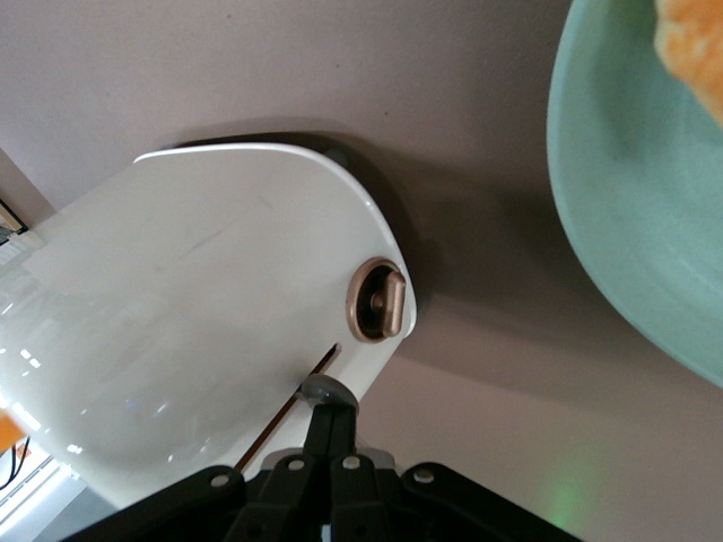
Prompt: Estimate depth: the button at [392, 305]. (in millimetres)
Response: 193

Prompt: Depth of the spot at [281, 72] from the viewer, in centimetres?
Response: 20

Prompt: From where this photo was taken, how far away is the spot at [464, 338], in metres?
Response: 0.26

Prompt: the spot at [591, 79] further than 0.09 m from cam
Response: Yep.

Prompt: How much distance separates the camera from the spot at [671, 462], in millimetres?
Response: 226

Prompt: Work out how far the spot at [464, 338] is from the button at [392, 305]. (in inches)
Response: 3

